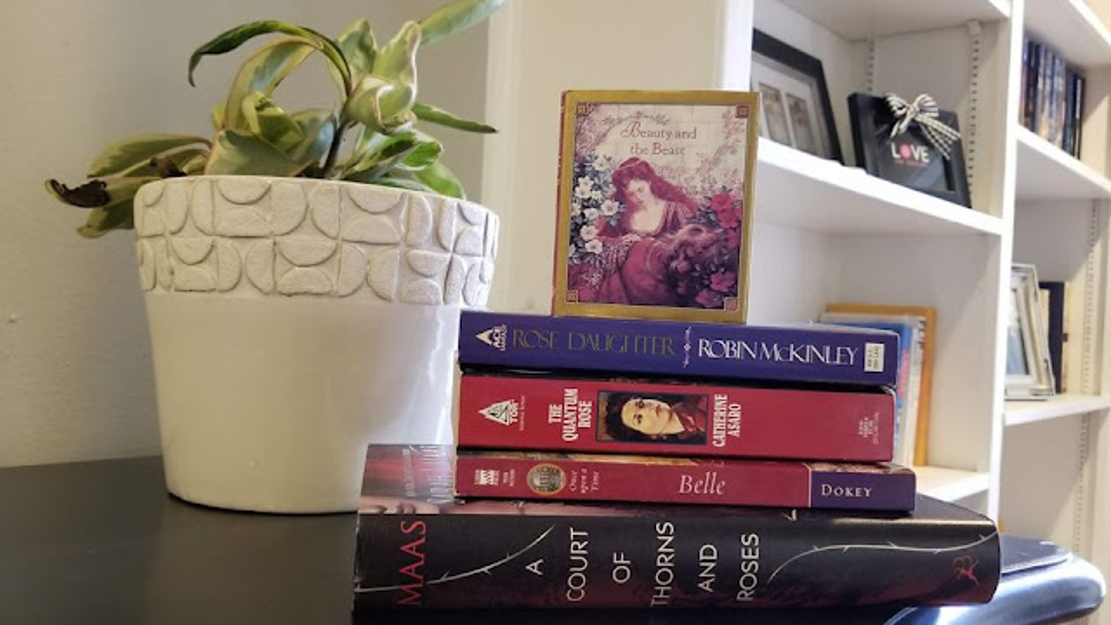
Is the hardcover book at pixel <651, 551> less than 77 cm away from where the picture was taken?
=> Yes
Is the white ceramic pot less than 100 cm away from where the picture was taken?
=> Yes
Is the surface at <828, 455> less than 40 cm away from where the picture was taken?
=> No
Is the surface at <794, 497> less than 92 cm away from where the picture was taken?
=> Yes
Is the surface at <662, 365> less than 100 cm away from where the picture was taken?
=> Yes
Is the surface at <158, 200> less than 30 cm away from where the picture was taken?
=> No
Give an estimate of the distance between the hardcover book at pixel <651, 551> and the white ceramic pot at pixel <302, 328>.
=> roughly 18.2 cm
